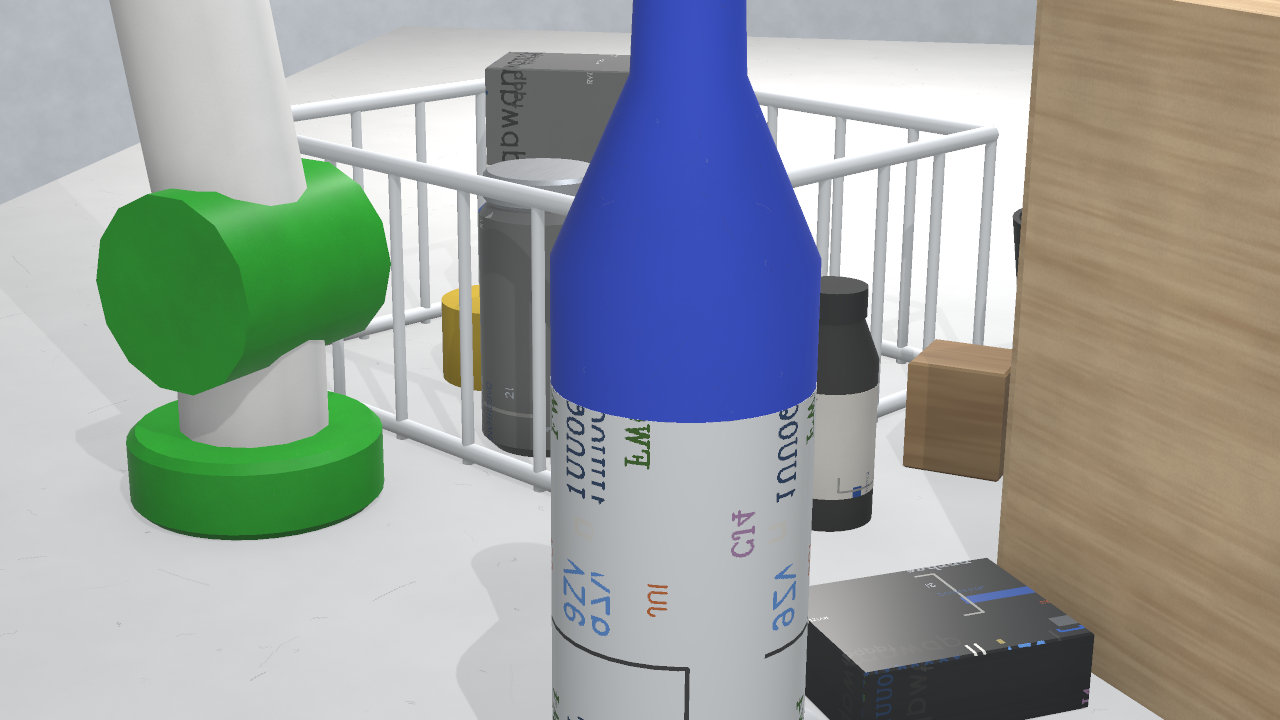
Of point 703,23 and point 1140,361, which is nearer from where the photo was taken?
point 703,23

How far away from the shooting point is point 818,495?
80.8 cm

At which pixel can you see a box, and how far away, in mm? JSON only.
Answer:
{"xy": [943, 647], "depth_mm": 639}

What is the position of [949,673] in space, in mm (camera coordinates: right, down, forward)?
(105, 107, 633)

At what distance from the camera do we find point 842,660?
63.5 cm

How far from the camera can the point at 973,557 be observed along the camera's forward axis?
0.788 m

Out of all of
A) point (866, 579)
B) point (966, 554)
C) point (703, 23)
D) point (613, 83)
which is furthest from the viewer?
point (613, 83)

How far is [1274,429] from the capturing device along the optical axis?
1.927 ft

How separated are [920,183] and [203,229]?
2.827 ft

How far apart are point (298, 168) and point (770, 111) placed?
1.165 ft

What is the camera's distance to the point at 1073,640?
0.649 metres

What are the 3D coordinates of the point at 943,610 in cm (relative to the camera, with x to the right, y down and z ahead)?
(10.9, 9.0, 66.8)

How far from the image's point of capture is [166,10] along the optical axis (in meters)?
0.763

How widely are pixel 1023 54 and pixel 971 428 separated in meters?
1.449

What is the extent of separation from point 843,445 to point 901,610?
0.144 meters

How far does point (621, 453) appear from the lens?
502 mm

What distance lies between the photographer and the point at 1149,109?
2.038 ft

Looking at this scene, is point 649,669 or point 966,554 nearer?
point 649,669
